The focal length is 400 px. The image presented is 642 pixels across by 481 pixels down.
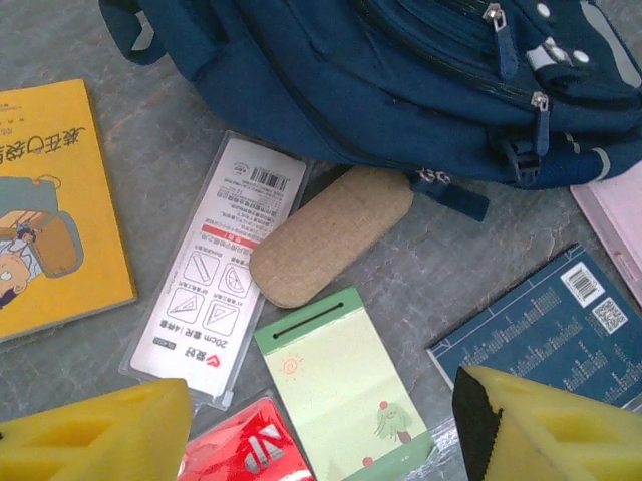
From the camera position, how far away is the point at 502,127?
0.256 metres

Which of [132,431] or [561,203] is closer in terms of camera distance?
[132,431]

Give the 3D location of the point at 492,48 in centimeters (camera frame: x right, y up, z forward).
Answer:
(10.2, 11.2, 22.7)

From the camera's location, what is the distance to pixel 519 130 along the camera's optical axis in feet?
0.841

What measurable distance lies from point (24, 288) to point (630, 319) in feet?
1.676

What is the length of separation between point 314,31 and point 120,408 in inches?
8.10

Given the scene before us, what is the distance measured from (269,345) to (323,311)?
0.050 metres

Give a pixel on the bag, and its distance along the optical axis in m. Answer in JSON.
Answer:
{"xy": [331, 81], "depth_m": 0.228}

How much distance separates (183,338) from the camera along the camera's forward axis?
0.310 metres

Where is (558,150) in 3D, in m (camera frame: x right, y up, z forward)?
(0.176, 0.066, 0.285)

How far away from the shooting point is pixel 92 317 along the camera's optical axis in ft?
1.027

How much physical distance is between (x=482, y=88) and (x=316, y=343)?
0.213m

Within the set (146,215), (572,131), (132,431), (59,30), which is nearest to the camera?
(132,431)

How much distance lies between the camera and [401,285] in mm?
349

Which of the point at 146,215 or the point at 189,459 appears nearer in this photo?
the point at 189,459

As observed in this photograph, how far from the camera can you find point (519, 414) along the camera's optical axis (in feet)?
0.220

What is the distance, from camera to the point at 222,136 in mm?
369

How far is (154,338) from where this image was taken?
309 mm
